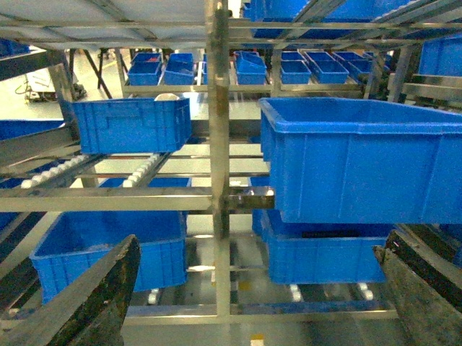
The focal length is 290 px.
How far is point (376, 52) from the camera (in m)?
1.217
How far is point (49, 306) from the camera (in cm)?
6.8
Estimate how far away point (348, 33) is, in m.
0.868
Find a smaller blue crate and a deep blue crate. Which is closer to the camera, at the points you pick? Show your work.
Smaller blue crate: at (79, 238), depth ≈ 106.9 cm
Deep blue crate: at (125, 125), depth ≈ 87.7 cm
Comparison: 87.7 < 106.9
Closer: deep blue crate
